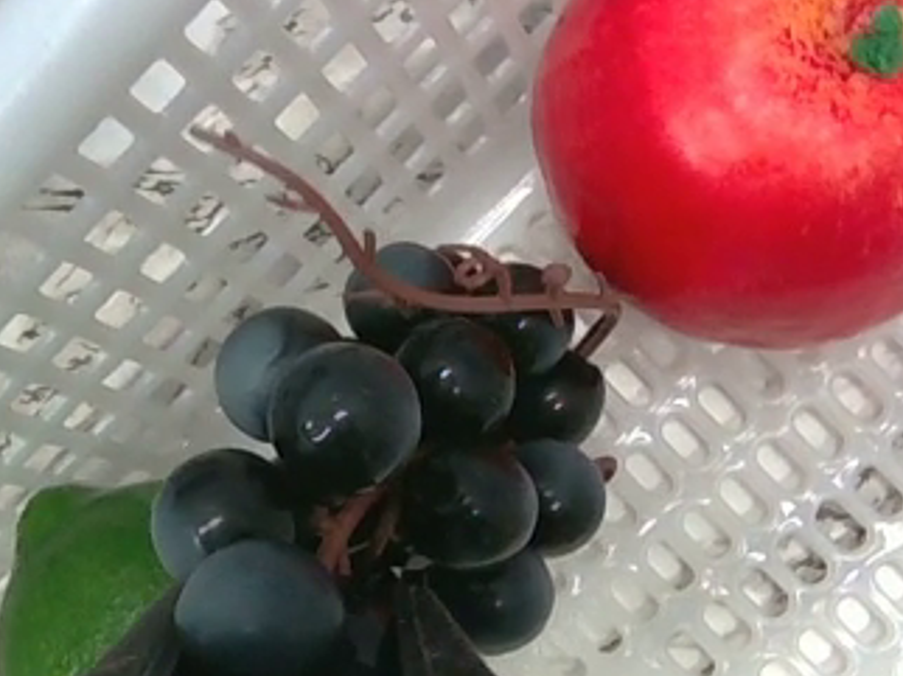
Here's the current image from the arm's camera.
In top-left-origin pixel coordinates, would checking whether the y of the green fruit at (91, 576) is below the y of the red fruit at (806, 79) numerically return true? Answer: no
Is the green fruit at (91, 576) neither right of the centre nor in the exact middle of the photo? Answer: yes
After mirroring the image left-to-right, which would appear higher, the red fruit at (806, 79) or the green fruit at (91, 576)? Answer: the red fruit
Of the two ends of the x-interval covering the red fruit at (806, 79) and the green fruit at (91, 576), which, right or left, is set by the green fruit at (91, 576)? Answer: left
